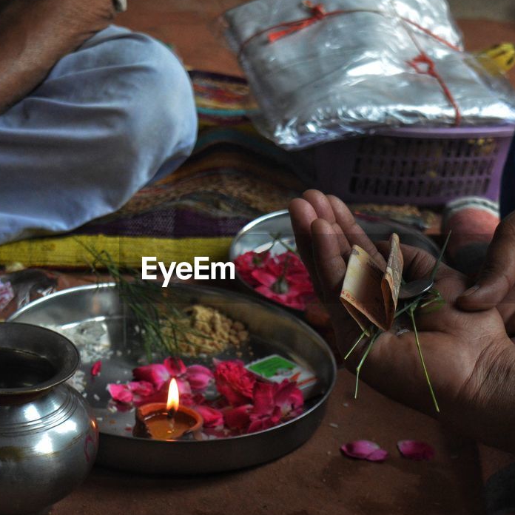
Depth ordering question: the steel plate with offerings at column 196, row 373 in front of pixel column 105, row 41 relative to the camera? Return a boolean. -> True
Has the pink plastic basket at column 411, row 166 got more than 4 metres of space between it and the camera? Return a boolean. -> False
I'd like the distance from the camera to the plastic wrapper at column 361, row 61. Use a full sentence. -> The distance from the camera to the plastic wrapper at column 361, row 61 comes out to 1.70 metres.
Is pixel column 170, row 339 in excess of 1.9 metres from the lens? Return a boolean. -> False
